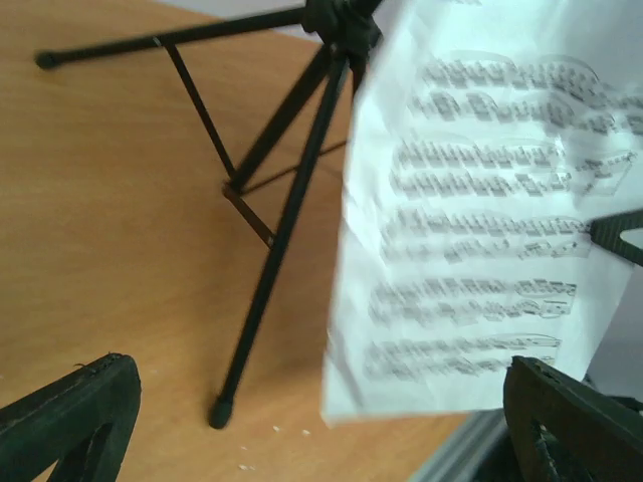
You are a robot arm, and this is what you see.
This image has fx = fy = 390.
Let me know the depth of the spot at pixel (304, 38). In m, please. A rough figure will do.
0.77

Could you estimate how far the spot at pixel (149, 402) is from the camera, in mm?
306

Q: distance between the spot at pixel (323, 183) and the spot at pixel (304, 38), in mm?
373

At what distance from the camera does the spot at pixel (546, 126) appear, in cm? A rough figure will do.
22

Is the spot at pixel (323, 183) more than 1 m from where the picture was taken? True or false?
false

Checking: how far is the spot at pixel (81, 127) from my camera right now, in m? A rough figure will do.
0.39

